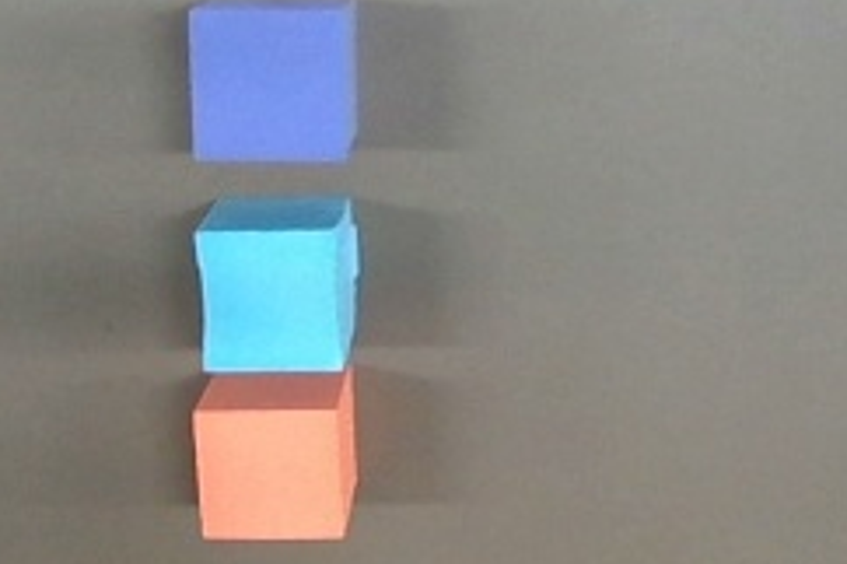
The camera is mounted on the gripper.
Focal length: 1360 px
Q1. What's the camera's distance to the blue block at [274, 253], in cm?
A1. 56.0 centimeters

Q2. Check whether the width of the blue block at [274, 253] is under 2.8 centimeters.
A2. no

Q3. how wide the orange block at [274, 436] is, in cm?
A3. 6.7 centimeters

